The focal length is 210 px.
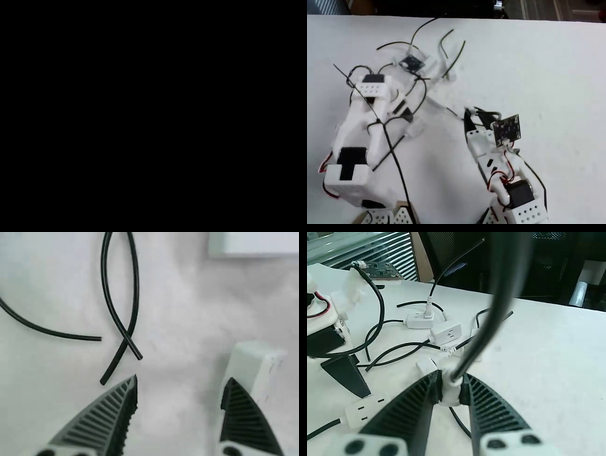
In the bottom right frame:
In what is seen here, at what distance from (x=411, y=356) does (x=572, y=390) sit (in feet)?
0.756

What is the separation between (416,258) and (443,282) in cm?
41.6

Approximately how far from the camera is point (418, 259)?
3.479 ft

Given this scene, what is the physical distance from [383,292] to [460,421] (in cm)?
37.1

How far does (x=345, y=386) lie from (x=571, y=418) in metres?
0.251

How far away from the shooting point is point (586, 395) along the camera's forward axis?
26.8cm

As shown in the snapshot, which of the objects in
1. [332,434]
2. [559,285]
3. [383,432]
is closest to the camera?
[383,432]

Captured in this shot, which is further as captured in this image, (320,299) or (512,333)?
(512,333)

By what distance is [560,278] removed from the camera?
530 mm

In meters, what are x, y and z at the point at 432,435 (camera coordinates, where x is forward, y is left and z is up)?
(0.233, 0.031, -0.101)

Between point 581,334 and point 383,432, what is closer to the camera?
point 383,432

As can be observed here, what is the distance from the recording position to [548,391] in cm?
27.3

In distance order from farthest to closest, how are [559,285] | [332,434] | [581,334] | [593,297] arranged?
[593,297] > [559,285] > [581,334] > [332,434]

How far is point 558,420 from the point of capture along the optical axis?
0.799 feet

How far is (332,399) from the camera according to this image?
10.74 inches

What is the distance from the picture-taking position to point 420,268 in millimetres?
1091

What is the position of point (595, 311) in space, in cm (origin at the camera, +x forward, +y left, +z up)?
(40.9, -25.9, 6.3)

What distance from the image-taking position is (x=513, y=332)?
36.7cm

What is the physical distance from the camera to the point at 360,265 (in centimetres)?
19.3

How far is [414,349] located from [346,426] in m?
0.136

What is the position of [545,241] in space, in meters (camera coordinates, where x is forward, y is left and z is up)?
(0.476, -0.190, 0.232)

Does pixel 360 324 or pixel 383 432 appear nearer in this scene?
pixel 383 432

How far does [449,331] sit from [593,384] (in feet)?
0.704
